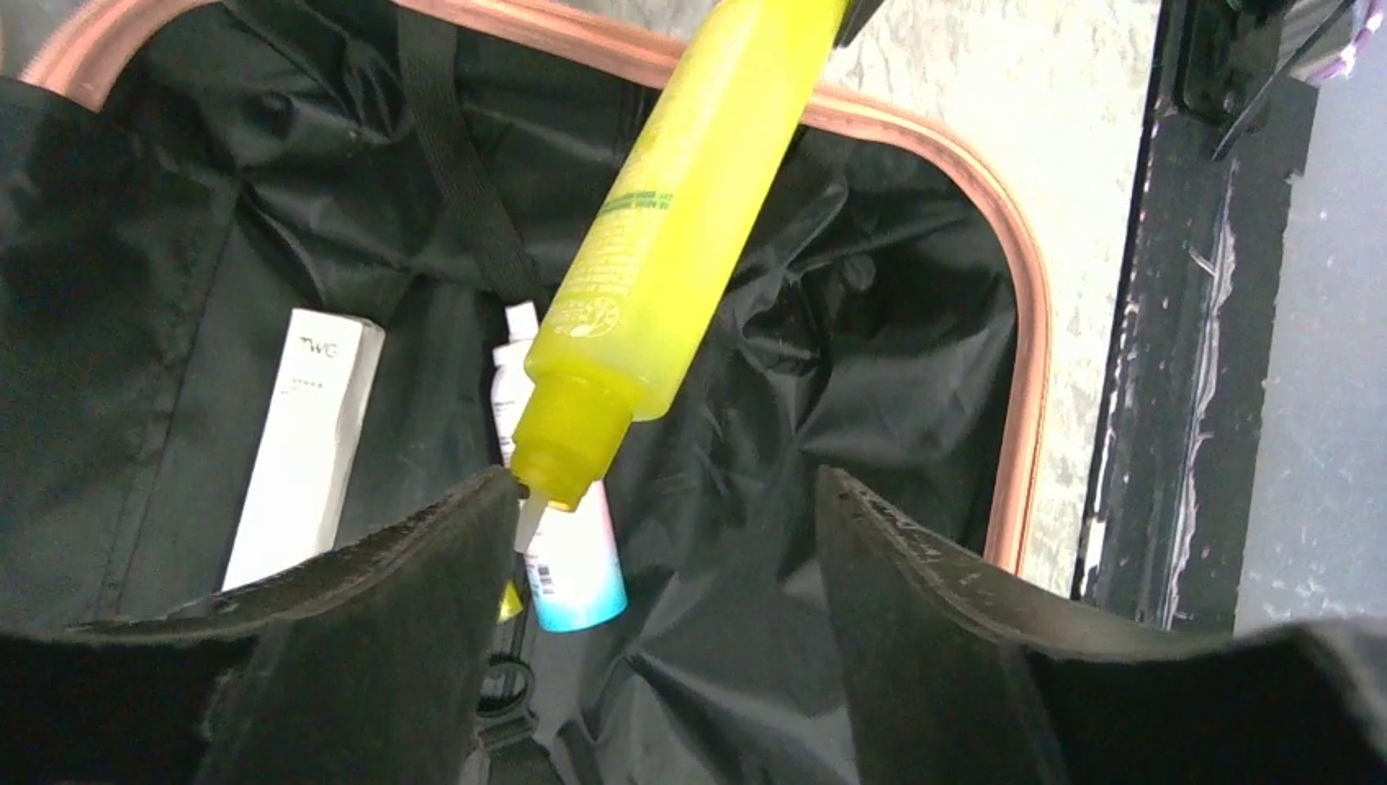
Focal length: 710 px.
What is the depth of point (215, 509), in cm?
31.8
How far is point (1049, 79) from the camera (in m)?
0.448
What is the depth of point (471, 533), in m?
0.124
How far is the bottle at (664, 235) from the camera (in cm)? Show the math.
True size ~ 3.7 cm
Opposite edges: (603, 204), (732, 269)
Size in the image = sqrt((732 - 603)**2 + (269 - 204)**2) = 144 px
Distance = focal length * true size / size in the image = 710 * 3.7 / 144 = 18.2 cm
